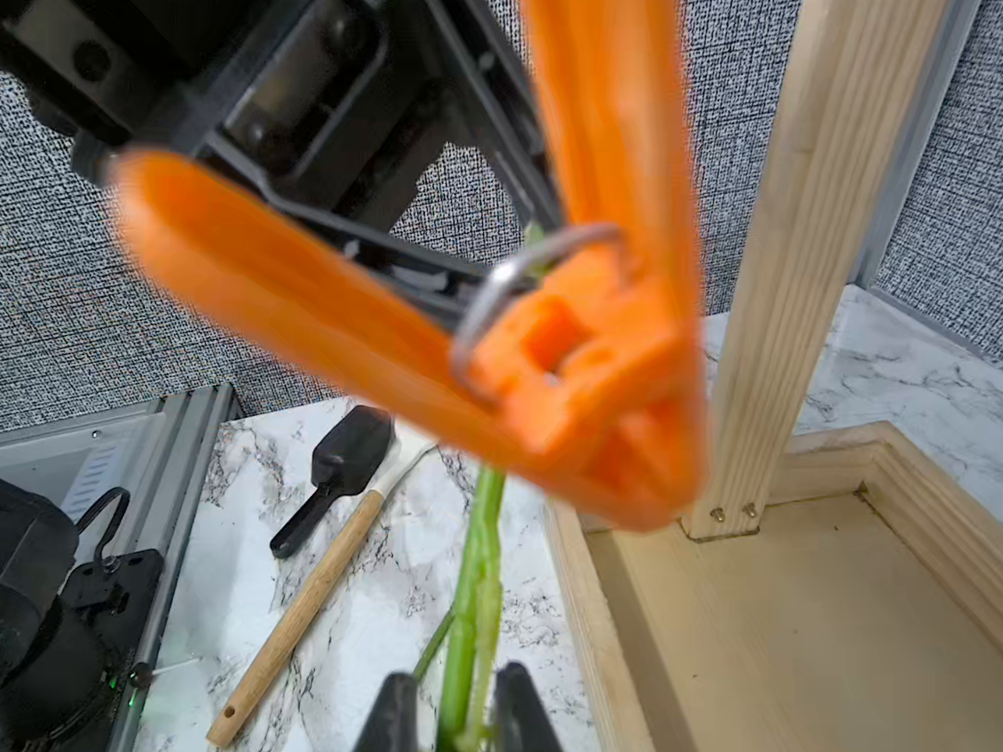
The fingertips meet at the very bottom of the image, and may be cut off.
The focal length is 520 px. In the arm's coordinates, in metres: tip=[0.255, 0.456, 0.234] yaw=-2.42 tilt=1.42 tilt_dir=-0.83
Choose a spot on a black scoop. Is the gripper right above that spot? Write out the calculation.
Black scoop: pixel (345, 471)
Going straight down, the gripper lands at: (453, 704)
Offset right in the picture: about -0.113 m
Offset up in the picture: about 0.279 m
Picture right, in the arm's axes = (cos(yaw), sin(yaw)) = (cos(-2.42), sin(-2.42)) = (-0.751, -0.661)
Picture up, in the arm's axes = (-sin(yaw), cos(yaw)) = (0.661, -0.751)
Move = offset right * picture right + offset up * picture up = -0.113 * (-0.751, -0.661) + 0.279 * (0.661, -0.751) = (0.269, -0.135) m
New position = tip + move = (0.255, 0.456) + (0.269, -0.135) = (0.524, 0.321) m
Distance to move = sqrt(0.269^2 + (-0.135)^2) = 0.301 m
Lined up (within 0.02 m)? 0.301 >= 0.02, so no
